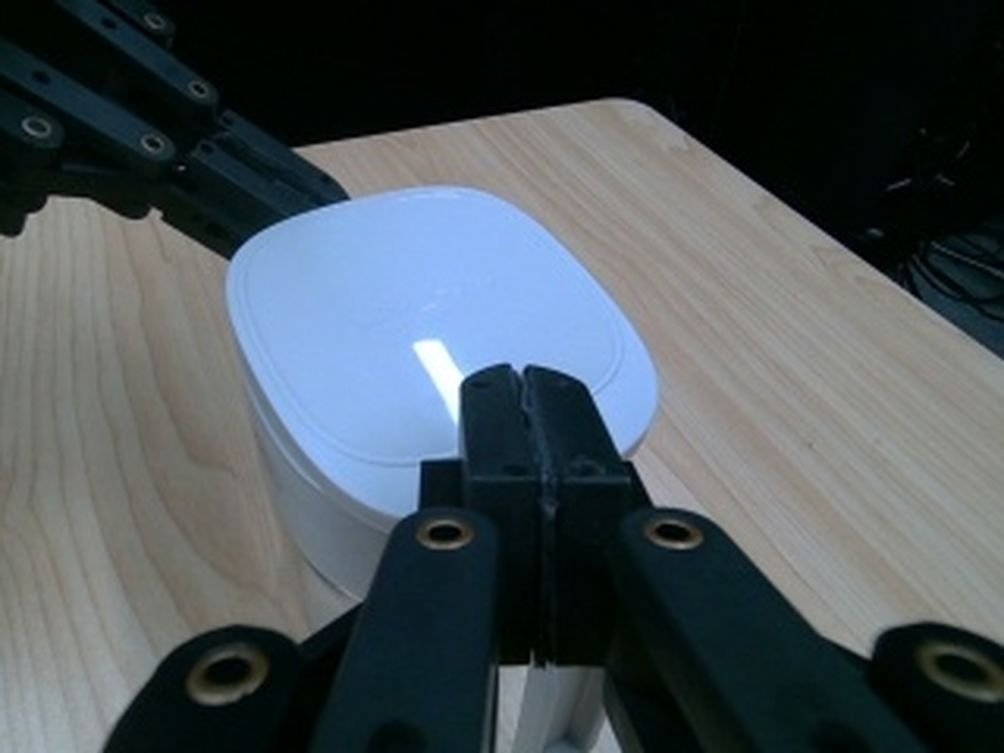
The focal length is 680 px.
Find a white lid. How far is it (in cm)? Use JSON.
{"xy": [412, 287], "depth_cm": 13.3}
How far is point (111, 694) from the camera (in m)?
0.193
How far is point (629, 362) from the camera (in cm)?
12.9
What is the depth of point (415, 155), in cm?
41.7
